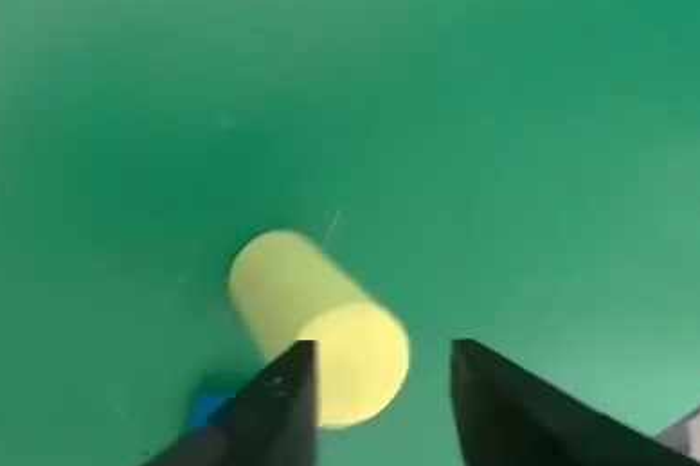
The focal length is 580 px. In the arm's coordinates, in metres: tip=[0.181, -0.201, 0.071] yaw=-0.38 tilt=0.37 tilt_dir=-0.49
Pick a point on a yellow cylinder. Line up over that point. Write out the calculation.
Yellow cylinder: at (321, 326)
Spot straight below the gripper: (354, 338)
Error right in the image: about -0.007 m
Error up in the image: about 0.004 m
Image right, in the arm's axes = (cos(yaw), sin(yaw)) = (cos(-0.38), sin(-0.38)) = (0.929, -0.371)
Image up, in the arm's axes = (-sin(yaw), cos(yaw)) = (0.371, 0.929)
Move = error right * image right + error up * image up = -0.007 * (0.929, -0.371) + 0.004 * (0.371, 0.929) = (-0.005, 0.006) m
New position = tip + move = (0.181, -0.201) + (-0.005, 0.006) = (0.176, -0.195) m
Length of the move = sqrt((-0.005)^2 + 0.006^2) = 0.008 m
Lined up already (within 0.02 m)? 0.008 < 0.02, so yes
